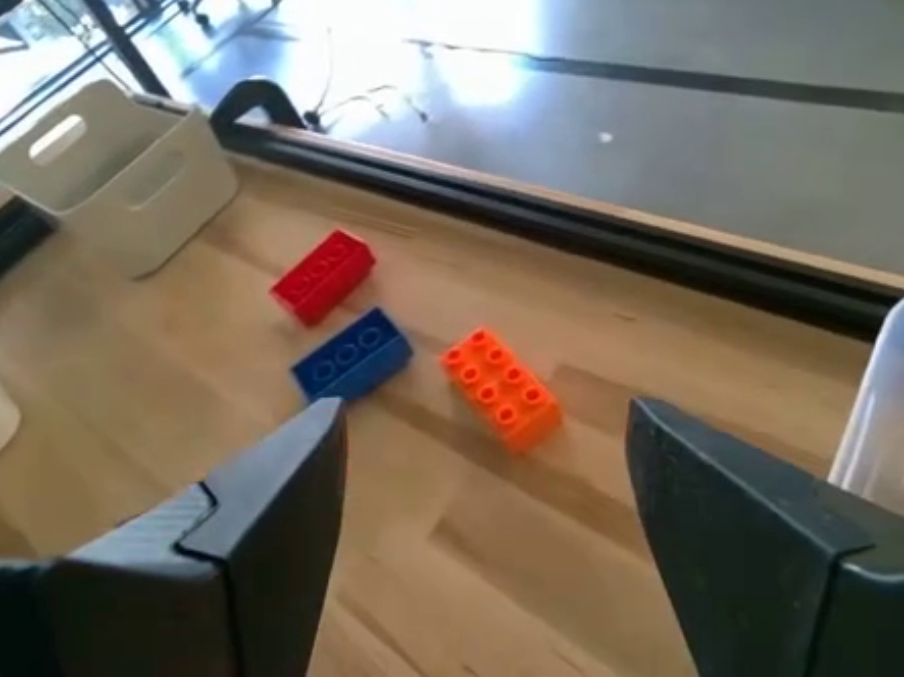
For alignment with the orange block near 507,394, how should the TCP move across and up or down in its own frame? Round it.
Right 3 centimeters and down 10 centimeters.
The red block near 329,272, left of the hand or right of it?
Left.
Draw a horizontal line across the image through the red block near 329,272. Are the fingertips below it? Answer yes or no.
Yes.
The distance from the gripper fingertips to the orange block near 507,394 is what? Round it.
22 centimeters.
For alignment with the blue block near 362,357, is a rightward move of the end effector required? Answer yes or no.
No.
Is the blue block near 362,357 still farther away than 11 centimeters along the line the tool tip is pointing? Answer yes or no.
Yes.
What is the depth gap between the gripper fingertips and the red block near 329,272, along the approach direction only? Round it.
32 centimeters.
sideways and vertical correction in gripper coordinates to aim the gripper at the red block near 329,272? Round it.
Left 8 centimeters and down 7 centimeters.
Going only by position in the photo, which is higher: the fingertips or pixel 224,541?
The fingertips.
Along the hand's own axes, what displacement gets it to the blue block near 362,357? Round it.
Left 5 centimeters, down 10 centimeters and forward 25 centimeters.
